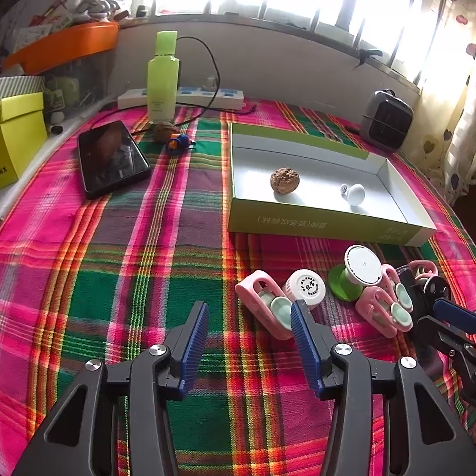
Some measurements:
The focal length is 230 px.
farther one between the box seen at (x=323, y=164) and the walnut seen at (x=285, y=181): The box.
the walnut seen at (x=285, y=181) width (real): 0.028 m.
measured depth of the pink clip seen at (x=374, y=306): 0.142 m.
